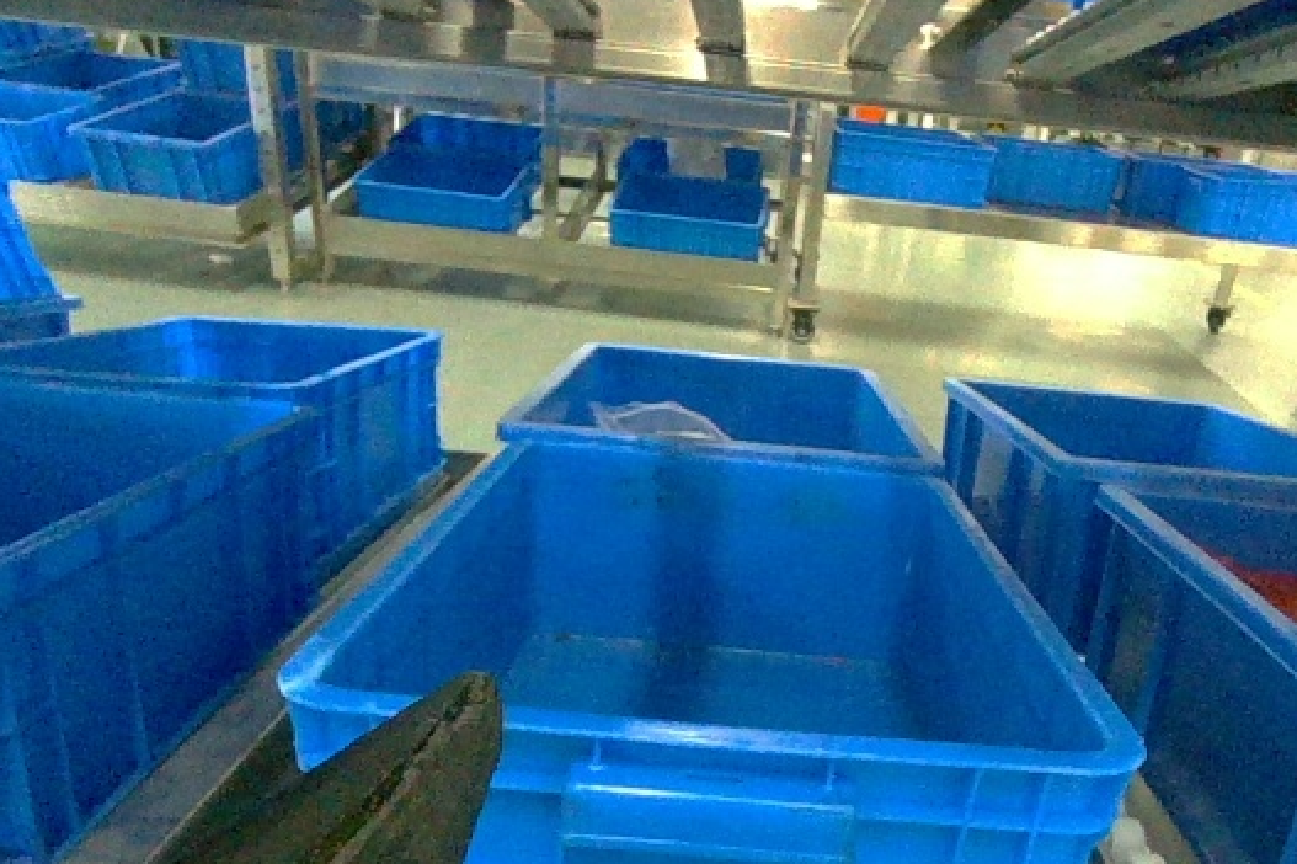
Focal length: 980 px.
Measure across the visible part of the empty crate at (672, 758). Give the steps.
True size ~ 29.5 cm
Endpoints: (297, 731), (1122, 791)
Size in pixels = sqrt((1122 - 297)**2 + (791 - 731)**2) = 827 px
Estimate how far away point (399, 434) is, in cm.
101.4
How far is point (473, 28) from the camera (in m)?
0.956
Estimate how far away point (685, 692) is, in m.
0.719
